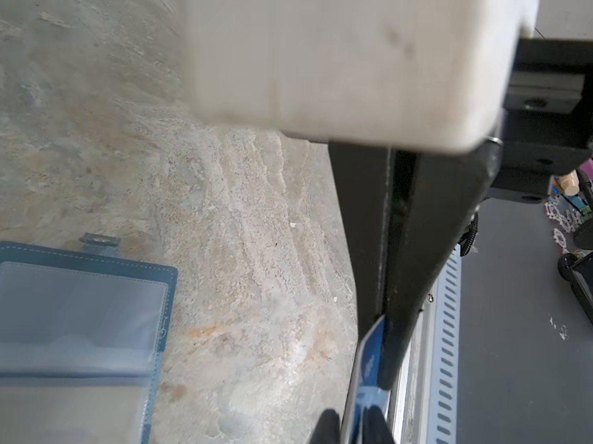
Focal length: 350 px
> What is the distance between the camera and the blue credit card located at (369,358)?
The distance between the lens and the blue credit card located at (369,358) is 0.109 meters.
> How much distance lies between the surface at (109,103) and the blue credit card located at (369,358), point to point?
The vector from the surface at (109,103) to the blue credit card located at (369,358) has a length of 0.321 meters.
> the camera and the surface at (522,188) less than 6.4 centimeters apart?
No
